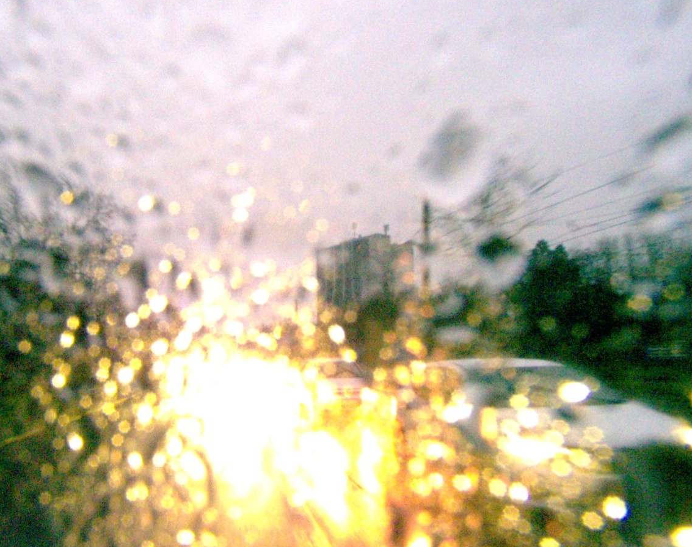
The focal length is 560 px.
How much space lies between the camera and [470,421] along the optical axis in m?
6.50

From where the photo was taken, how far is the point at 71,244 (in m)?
26.9

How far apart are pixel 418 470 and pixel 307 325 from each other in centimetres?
5221

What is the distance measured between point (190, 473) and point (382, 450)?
9.76ft

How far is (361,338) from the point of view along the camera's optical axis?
81.5m

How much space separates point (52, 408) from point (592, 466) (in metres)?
17.7

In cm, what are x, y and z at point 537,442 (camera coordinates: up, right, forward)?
(-171, 183, 593)

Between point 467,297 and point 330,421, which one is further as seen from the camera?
point 467,297

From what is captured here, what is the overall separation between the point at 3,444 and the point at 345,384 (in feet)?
29.9

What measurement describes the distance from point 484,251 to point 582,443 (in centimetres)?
1396

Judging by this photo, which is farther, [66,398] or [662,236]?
[662,236]

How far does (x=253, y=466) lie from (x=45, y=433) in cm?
697

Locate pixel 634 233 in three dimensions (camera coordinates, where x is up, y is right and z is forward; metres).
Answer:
(3.31, 28.19, 66.88)

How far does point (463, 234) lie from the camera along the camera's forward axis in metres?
20.2

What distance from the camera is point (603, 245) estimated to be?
68493 millimetres

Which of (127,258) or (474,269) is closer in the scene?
(474,269)

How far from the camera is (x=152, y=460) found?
8823mm

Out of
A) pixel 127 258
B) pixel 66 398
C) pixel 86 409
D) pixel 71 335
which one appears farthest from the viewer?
pixel 71 335

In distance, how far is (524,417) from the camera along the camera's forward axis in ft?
20.0

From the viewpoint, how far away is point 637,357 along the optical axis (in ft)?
173

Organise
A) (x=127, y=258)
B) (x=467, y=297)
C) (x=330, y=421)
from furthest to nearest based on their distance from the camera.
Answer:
(x=467, y=297) > (x=127, y=258) > (x=330, y=421)

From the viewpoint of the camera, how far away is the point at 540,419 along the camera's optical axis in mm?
6634

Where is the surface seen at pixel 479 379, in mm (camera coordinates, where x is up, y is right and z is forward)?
(-1391, 1625, 7616)
